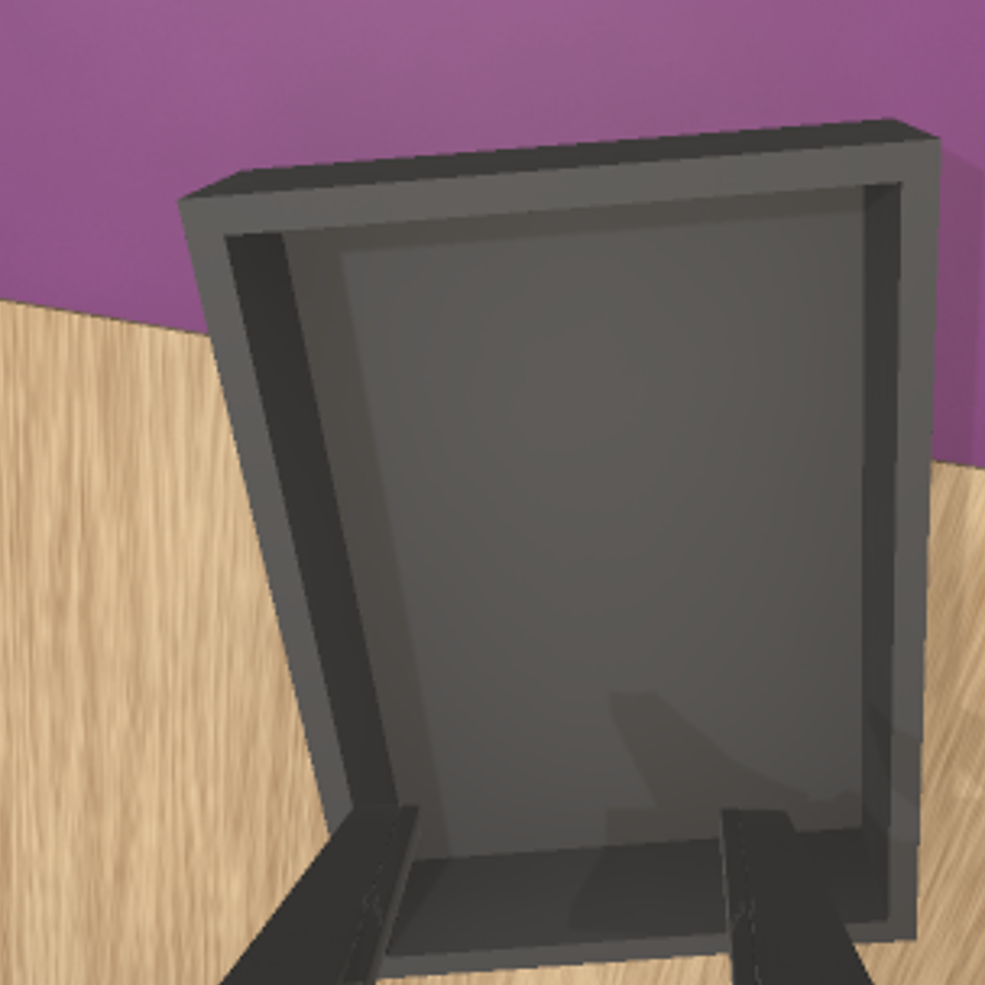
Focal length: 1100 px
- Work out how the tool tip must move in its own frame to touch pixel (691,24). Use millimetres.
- Right 16 mm, up 91 mm, forward 72 mm.
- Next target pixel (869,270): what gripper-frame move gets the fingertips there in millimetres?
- Right 44 mm, up 55 mm, forward 64 mm.
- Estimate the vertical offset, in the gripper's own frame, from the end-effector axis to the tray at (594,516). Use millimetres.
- Up 10 mm.
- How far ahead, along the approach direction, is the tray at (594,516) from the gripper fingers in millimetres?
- 68 mm.
